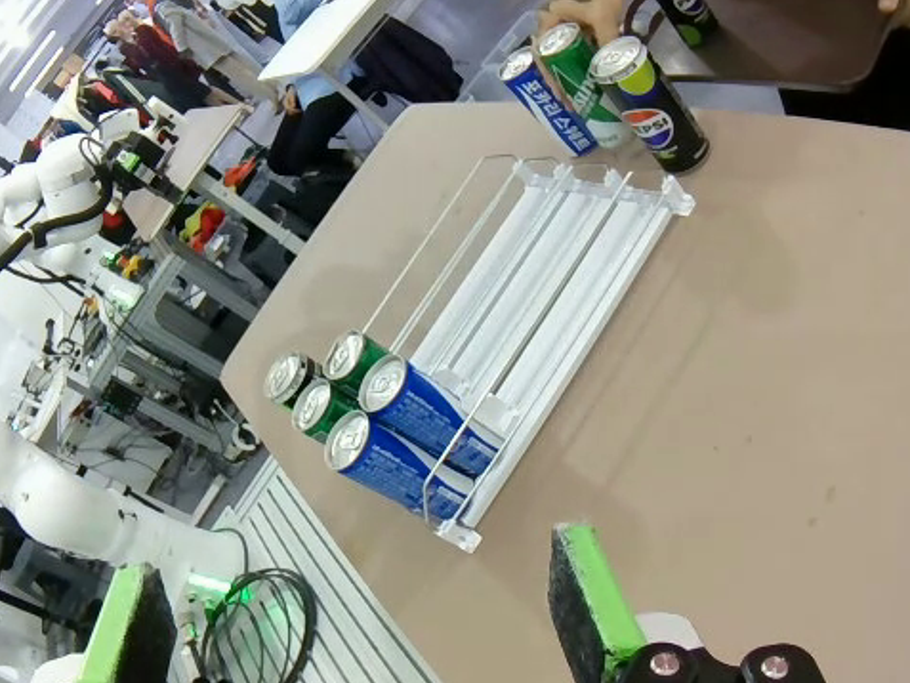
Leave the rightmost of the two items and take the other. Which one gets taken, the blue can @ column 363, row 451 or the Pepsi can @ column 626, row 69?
the blue can
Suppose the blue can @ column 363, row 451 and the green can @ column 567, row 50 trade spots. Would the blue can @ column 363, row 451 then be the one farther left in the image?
no
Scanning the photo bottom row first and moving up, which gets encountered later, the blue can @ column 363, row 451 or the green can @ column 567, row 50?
the green can
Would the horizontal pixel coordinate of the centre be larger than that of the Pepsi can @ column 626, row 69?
no
